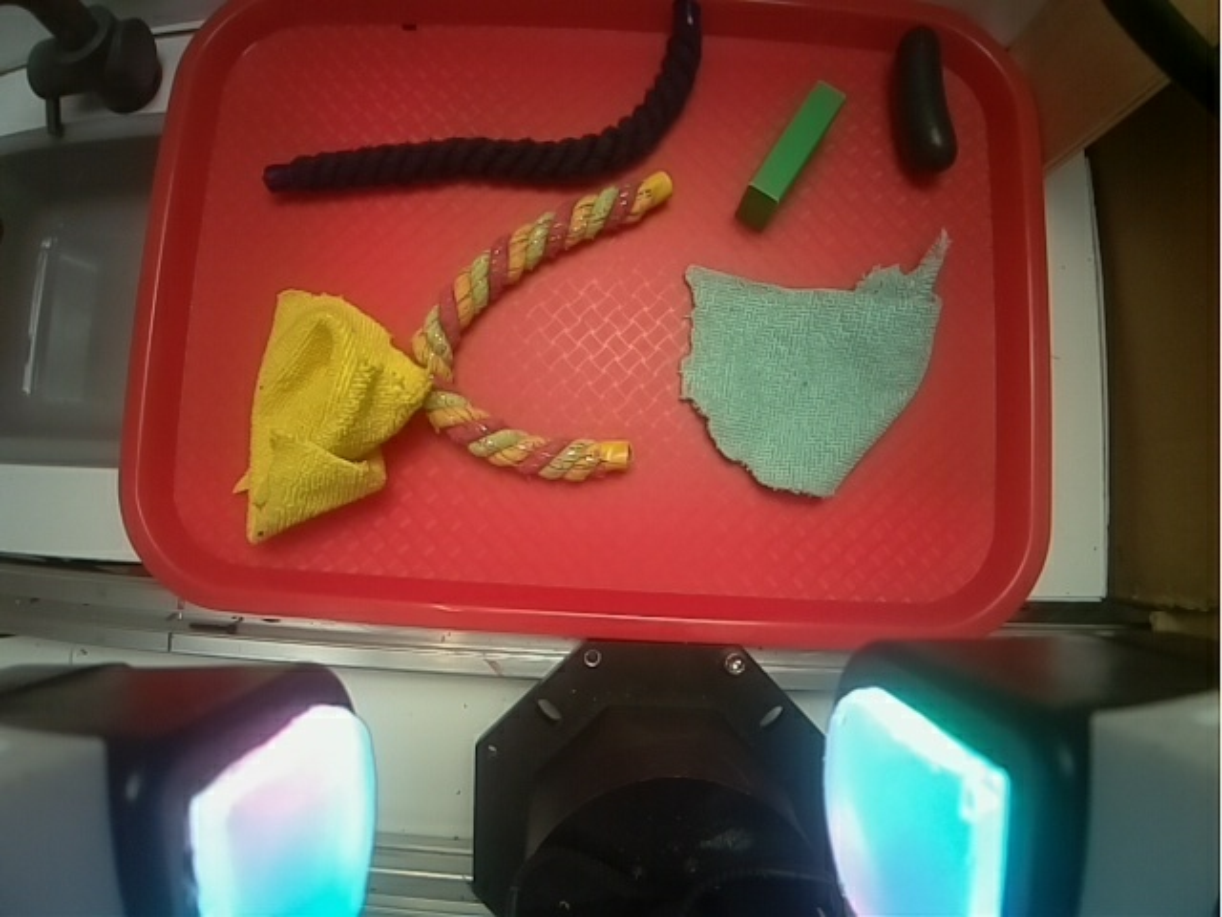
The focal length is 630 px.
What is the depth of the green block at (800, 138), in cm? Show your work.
True size ≈ 7.5 cm
Edges: (744, 223), (834, 88)
Size in the image = √((834 − 744)² + (223 − 88)²) = 162 px
Depth = focal length × true size / size in the image = 630 × 7.5 / 162 = 29.2 cm
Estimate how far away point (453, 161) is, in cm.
28.5
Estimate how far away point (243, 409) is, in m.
0.285
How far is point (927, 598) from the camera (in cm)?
28.2
